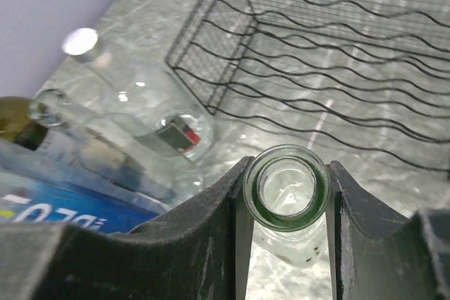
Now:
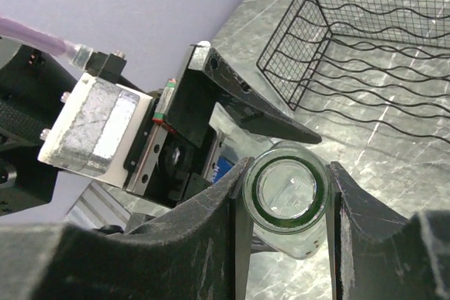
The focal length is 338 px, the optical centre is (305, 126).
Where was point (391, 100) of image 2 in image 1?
[329, 105]
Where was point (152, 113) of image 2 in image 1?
moved
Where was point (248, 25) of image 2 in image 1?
[150, 3]
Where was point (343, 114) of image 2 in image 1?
[274, 121]
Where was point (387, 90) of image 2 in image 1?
[324, 93]
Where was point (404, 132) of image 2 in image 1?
[346, 144]
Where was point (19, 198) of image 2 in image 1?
moved
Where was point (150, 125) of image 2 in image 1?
moved
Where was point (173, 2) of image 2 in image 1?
out of view
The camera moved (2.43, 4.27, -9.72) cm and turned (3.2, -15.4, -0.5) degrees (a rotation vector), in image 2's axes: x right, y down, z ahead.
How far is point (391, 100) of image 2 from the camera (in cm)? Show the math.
Match in image 1: (329, 105)
Lens distortion: small
Without the rotation = (329, 105) rotated by (-3.2, 15.4, 0.5) degrees = (424, 124)
Disparity in x = 424 - 391 = 33 px
Pixels from centre = 424 - 305 = 119 px
Depth = (focal length · move right - pixels from centre · move ahead) / disparity = (338 · 2.43 - 119 · (-9.72)) / 33 = (821.34 - (-1156.68)) / 33 = 1978.02 / 33 = 59.9 cm
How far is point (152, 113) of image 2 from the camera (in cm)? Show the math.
Match in image 1: it moved, so can't triangulate
Depth ≈ 20.1 cm
